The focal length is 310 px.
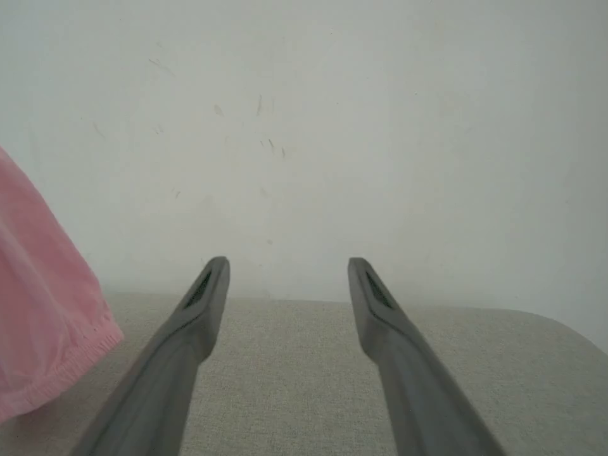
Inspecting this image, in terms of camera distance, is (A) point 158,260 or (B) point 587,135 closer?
(B) point 587,135

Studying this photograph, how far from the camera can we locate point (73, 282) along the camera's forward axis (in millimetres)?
224

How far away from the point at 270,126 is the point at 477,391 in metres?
0.41

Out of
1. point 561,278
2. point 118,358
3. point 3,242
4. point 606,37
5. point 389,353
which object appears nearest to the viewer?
point 389,353

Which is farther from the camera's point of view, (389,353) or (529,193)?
(529,193)

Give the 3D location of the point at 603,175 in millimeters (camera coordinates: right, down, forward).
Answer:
(447, -78, 470)

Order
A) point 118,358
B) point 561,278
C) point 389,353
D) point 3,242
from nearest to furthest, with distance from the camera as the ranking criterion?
point 389,353
point 3,242
point 118,358
point 561,278

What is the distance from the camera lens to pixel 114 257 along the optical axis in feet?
1.89

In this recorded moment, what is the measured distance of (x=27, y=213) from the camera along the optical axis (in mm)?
203

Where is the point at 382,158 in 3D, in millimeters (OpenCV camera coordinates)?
(116, -105, 478)

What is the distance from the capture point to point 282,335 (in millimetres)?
361

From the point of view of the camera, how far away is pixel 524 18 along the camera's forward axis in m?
0.40

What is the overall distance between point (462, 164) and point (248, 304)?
14.68 inches

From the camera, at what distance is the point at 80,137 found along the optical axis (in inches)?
19.34

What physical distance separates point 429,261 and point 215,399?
0.41m

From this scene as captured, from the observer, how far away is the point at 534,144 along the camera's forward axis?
458 millimetres

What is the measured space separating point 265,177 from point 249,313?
0.707 ft

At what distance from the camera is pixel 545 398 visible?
0.968 feet

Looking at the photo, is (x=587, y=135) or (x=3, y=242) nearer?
(x=3, y=242)

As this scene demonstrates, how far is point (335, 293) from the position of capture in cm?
57.5

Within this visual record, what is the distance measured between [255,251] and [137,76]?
0.33m

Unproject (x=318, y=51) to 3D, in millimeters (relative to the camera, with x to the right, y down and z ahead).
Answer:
(19, -243, 429)

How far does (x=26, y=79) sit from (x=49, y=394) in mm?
514
